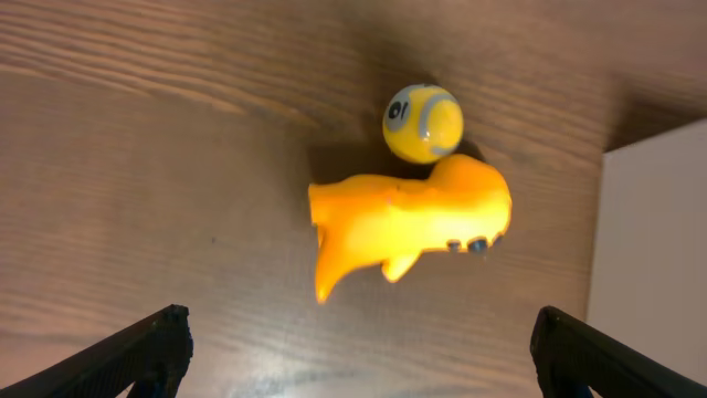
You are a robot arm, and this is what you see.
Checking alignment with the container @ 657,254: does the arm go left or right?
My answer: right.
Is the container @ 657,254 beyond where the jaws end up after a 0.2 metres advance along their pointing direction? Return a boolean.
false
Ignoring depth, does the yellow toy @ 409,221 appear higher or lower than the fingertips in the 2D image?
In the 2D image, the yellow toy @ 409,221 appears higher than the fingertips.
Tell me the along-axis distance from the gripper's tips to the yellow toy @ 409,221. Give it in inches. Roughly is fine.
5 inches along the approach axis.
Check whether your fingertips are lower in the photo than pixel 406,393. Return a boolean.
False.
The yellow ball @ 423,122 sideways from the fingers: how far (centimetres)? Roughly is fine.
Close to 4 centimetres right.
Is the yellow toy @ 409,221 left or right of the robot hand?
I'm going with right.
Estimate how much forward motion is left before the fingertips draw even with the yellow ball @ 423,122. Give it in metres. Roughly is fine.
The yellow ball @ 423,122: 0.17 metres.
